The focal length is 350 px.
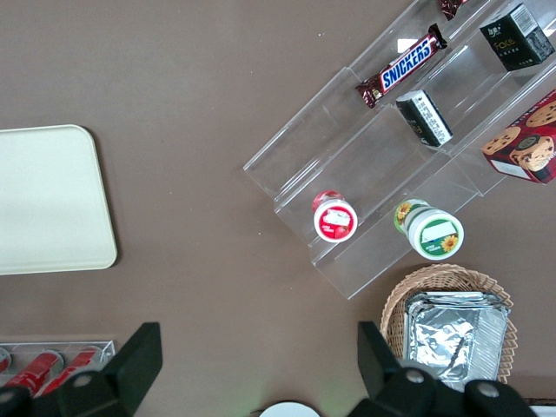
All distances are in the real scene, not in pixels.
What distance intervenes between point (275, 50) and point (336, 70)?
0.100m

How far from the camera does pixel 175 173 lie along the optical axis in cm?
59.7

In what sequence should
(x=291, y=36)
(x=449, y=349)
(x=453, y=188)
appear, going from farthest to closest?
(x=449, y=349)
(x=291, y=36)
(x=453, y=188)

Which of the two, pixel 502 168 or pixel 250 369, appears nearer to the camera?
pixel 502 168

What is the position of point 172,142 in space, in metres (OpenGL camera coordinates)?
(-0.188, 0.107, -0.584)

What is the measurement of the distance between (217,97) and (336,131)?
20.2 centimetres

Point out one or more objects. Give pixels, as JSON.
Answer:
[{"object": "cream tray", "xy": [43, 201]}]

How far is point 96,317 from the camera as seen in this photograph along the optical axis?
2.209 ft

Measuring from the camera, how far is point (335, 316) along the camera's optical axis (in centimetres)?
65.3

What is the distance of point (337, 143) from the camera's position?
56.9cm

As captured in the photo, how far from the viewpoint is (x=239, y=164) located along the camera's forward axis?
1.933 feet

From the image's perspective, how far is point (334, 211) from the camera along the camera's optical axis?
384mm

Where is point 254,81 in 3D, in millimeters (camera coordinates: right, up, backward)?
(-46, 200, -554)

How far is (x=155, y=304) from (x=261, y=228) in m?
0.255

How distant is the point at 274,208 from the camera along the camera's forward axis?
60.1 cm

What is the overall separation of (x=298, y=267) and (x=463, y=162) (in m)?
0.319

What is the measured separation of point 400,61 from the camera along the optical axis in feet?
1.527

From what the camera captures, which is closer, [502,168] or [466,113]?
[502,168]
